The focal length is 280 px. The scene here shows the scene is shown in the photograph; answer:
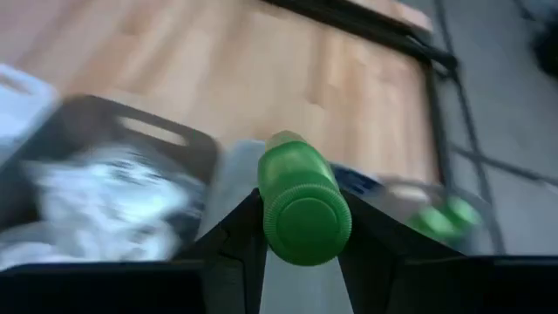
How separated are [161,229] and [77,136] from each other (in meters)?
0.116

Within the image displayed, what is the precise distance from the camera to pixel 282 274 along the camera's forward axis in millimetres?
282

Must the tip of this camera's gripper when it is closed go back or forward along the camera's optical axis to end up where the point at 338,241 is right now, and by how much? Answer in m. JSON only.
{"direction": "back", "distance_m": 0.032}

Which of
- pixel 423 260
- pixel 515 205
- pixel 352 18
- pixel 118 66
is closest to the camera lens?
pixel 423 260

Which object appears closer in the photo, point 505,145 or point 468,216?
point 468,216

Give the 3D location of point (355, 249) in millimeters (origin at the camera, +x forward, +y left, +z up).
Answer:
(79, -22, -26)

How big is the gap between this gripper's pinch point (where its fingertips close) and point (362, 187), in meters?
0.151

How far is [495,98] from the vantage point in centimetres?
217.3

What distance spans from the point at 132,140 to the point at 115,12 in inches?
10.15

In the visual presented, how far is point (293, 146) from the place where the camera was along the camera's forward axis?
101 millimetres

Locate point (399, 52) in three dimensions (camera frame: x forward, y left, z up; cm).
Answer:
(54.5, -23.6, 19.8)

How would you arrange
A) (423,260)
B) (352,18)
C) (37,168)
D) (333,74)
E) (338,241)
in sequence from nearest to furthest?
1. (423,260)
2. (338,241)
3. (37,168)
4. (333,74)
5. (352,18)

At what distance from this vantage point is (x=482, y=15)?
2.882 m

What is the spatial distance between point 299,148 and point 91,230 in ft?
0.557

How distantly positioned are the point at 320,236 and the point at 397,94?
460 mm

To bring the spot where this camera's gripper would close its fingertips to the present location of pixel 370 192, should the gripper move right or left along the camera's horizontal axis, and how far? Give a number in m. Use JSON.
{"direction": "right", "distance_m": 0.071}

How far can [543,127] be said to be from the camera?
2.136 meters

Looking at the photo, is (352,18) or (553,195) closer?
(352,18)

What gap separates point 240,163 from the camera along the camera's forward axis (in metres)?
0.262

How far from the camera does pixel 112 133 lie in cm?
25.5

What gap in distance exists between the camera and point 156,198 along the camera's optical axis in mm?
211

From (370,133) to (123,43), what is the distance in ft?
1.193

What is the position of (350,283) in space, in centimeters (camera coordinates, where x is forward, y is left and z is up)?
(8.5, -2.2, -3.9)

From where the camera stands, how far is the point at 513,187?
1.725 m

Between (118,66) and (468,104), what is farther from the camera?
(468,104)

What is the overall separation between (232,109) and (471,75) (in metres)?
2.530

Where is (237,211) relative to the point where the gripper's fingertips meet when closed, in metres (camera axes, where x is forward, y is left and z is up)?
(-0.025, 0.022, 0.002)
